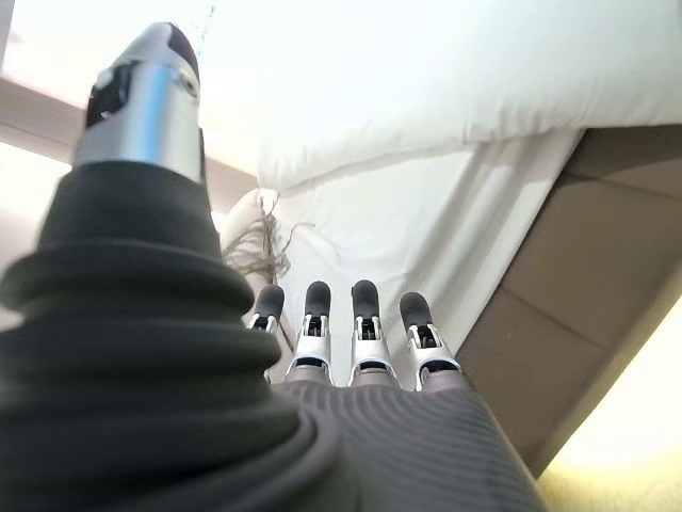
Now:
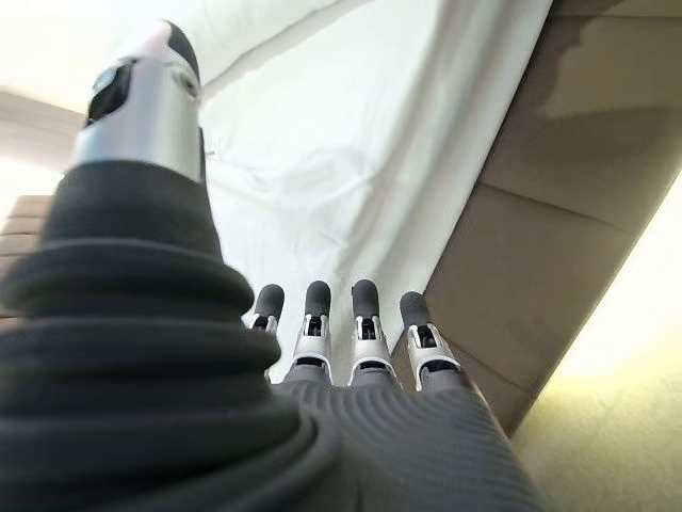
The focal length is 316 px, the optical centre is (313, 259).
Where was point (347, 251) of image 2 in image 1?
[387, 319]
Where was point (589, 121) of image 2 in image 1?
[586, 257]
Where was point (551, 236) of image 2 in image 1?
[550, 341]
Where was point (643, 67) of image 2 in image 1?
[632, 223]
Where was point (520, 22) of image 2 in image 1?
[534, 179]
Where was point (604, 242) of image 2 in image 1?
[591, 355]
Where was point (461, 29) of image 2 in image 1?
[481, 185]
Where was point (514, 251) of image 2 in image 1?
[521, 346]
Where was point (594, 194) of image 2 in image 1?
[584, 314]
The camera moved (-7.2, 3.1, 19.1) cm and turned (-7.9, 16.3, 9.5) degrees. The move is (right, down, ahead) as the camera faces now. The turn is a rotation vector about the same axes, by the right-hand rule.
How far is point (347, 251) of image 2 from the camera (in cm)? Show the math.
Match in image 1: (387, 319)
Lens distortion: small
With the camera's turn undone = (387, 319) rotated by (7.9, -16.3, -9.5) degrees = (301, 268)
Disparity in x = 301 − 347 = -46 px
Pixels from centre = 301 − 313 = -12 px
Depth = (focal length × move right − pixels from centre × move ahead) / disparity = (316 × (-7.2) − (-12) × 19.1) / (-46) = (-2275.2 − (-229.2)) / (-46) = -2046 / (-46) = 44.5 cm
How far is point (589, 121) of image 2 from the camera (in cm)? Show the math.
Match in image 1: (586, 257)
Lens distortion: small
With the camera's turn undone = (586, 257) rotated by (7.9, -16.3, -9.5) degrees = (454, 185)
Disparity in x = 454 − 589 = -135 px
Pixels from centre = 454 − 313 = 141 px
Depth = (focal length × move right − pixels from centre × move ahead) / disparity = (316 × (-7.2) − 141 × 19.1) / (-135) = (-2275.2 − 2693.1) / (-135) = -4968.3 / (-135) = 36.8 cm
